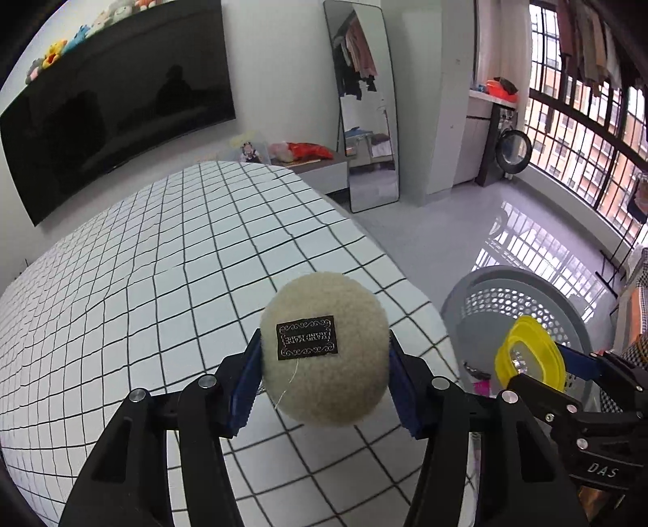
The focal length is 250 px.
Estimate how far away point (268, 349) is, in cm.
9.9
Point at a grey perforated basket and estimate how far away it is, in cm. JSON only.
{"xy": [523, 292], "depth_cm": 30.0}
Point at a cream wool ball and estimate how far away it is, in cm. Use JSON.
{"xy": [324, 349], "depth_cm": 9.3}
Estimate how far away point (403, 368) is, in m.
0.087
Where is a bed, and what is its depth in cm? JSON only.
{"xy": [170, 260], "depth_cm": 29.4}
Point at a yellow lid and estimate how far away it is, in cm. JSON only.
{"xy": [529, 353], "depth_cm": 14.4}
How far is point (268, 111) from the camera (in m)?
1.166
